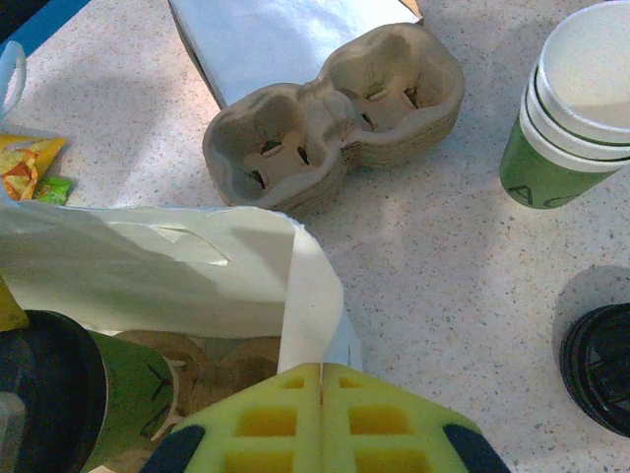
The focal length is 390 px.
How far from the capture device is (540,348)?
0.985ft

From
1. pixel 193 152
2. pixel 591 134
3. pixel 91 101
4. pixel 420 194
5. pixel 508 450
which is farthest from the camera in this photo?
pixel 91 101

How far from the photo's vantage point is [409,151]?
1.020 ft

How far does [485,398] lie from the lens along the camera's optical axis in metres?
0.296

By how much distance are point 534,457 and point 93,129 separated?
541 mm

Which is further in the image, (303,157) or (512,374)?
(303,157)

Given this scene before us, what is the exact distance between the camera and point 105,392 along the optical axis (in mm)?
178

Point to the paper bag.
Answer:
[197, 267]

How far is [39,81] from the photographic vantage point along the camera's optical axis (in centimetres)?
49.3

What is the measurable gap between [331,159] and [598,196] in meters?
0.235

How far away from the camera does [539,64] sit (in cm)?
21.9

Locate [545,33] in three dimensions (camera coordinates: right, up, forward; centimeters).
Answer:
(23.3, 21.1, 38.8)

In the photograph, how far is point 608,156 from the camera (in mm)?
222

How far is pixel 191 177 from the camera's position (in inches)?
15.97

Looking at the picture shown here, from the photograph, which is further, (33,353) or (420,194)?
(420,194)

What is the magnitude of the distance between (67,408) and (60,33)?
0.553 metres

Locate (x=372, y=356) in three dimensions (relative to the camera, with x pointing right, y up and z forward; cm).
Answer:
(4.7, -9.6, 32.0)

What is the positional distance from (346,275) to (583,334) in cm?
18.2
